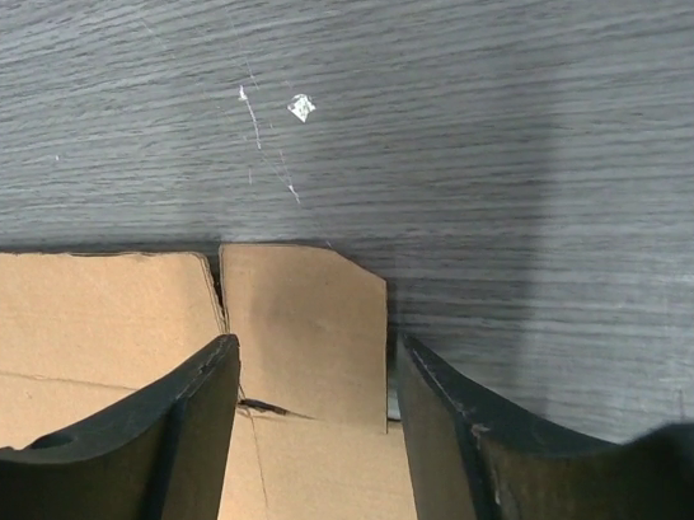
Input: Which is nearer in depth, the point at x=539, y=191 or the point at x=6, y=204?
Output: the point at x=539, y=191
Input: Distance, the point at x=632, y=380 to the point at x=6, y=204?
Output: about 227mm
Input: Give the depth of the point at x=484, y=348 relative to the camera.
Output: about 143mm
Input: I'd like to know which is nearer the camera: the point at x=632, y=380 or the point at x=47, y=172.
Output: the point at x=632, y=380
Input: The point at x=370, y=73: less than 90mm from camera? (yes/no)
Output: no
